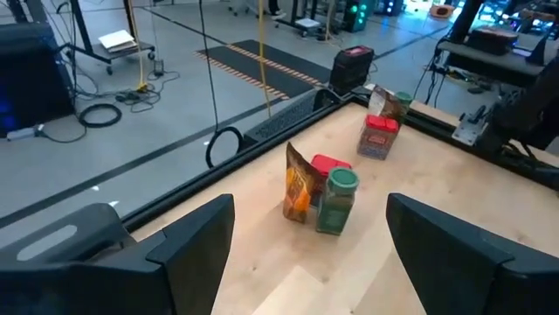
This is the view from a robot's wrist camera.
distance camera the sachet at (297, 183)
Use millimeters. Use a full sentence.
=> The depth of the sachet at (297, 183) is 429 mm.
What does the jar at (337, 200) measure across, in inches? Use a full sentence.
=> A grasp on the jar at (337, 200) requires a jaw opening of about 1.7 in.
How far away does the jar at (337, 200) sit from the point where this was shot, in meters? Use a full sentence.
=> The z-distance from the camera to the jar at (337, 200) is 0.400 m.
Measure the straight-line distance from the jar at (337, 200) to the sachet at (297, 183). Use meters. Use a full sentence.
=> As the crow flies, the jar at (337, 200) to the sachet at (297, 183) is 0.066 m.
